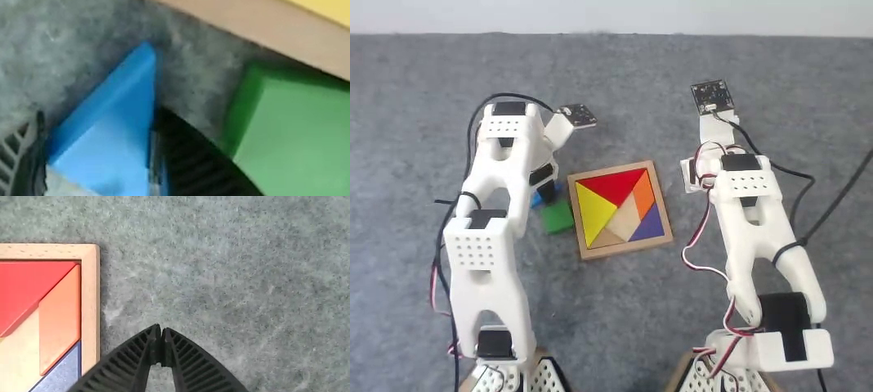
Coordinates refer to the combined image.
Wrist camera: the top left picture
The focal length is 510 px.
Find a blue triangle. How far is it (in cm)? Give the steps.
Location: (110, 138)
Opposite edges: (55, 127), (150, 132)
Span in the image = sqrt((150 - 55)**2 + (132 - 127)**2) = 95 px
Actual span ~ 2.2 cm
Depth = focal length * actual span / span in the image = 510 * 2.2 / 95 = 11.8 cm
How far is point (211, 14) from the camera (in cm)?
9.8
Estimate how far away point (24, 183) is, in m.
0.101
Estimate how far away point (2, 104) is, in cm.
11.5
